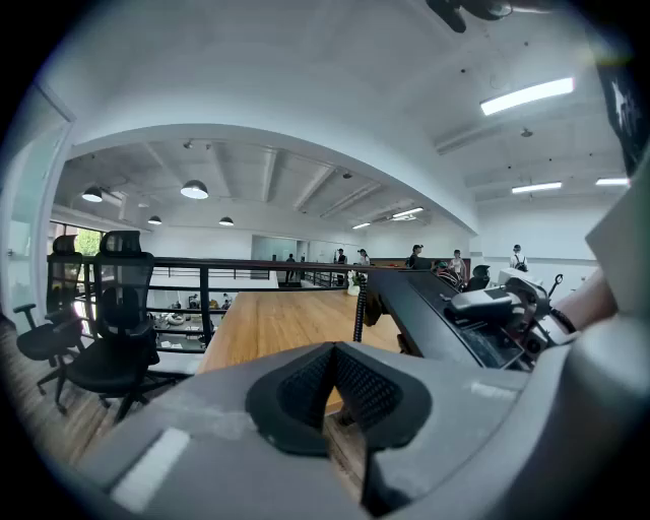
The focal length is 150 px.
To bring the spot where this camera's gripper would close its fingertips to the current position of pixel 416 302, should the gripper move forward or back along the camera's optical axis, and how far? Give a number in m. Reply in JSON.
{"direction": "forward", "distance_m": 0.062}

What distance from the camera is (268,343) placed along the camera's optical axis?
0.418 metres

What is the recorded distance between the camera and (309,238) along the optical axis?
6.257m

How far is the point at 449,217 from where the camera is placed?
2.791 m

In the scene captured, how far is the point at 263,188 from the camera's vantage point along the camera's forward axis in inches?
190.22

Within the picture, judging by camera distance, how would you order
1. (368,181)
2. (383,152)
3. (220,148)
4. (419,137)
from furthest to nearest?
(368,181)
(220,148)
(419,137)
(383,152)

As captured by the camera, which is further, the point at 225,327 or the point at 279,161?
the point at 279,161

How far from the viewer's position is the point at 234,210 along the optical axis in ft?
17.016

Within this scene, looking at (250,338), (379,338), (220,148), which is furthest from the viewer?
(220,148)

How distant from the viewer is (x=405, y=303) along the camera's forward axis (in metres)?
0.173

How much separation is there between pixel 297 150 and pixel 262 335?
5.585ft

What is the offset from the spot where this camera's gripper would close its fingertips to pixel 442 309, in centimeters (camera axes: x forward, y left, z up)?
(4.4, -13.1, -0.4)

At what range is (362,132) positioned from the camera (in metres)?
1.594

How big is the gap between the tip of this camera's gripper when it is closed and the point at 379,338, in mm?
475

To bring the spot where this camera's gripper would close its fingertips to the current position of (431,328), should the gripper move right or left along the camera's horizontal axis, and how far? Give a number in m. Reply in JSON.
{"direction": "right", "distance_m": 0.103}

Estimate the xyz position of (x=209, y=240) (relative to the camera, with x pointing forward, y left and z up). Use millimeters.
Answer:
(4848, 4306, 799)

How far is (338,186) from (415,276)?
15.535 feet

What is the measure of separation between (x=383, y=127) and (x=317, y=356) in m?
2.812

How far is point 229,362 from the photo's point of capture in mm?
301

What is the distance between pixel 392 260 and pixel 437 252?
1658 millimetres

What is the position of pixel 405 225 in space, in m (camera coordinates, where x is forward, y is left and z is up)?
(5.544, -3.106, 1.406)

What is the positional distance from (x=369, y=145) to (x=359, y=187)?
283.6 cm

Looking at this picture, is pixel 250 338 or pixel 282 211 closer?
pixel 250 338

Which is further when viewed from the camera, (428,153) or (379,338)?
(428,153)

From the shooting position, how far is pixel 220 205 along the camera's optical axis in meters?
4.956

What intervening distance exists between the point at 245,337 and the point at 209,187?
235.26 inches

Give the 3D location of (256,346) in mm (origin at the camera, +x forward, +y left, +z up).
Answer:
(391, 203, -248)
